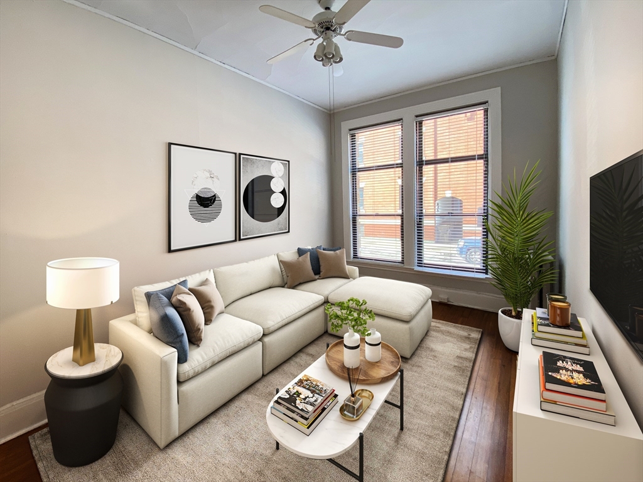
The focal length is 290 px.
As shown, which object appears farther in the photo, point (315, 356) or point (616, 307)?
point (315, 356)

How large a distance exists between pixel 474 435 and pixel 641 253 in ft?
4.62

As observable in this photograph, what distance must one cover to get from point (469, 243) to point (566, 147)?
1.51 m

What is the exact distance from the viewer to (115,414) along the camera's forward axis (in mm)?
1697

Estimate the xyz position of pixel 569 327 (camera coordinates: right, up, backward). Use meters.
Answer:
(1.40, -0.49, -1.65)

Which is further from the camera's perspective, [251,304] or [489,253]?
[489,253]

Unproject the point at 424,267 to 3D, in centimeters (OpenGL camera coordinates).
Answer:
(147, -38, -420)

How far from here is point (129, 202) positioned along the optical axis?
2.47 meters

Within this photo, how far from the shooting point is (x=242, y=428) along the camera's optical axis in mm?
1859

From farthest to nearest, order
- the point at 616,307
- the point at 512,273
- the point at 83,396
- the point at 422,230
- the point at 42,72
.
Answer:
the point at 422,230, the point at 512,273, the point at 42,72, the point at 83,396, the point at 616,307

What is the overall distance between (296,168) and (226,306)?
2265 millimetres

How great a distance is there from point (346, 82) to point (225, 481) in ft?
13.3

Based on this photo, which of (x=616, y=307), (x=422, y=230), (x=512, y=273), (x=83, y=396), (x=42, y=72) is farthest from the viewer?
(x=422, y=230)

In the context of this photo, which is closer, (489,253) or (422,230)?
(489,253)

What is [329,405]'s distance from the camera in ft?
5.03

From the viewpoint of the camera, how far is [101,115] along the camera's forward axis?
227cm

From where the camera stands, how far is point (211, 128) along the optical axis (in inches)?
121

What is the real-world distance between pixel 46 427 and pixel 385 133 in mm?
4694

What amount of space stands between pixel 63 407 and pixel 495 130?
14.9 feet

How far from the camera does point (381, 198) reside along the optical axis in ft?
14.9

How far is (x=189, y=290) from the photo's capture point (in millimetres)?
2332

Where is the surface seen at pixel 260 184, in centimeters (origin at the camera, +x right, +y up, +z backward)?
(-76, 71, -364)

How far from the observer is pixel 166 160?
271cm
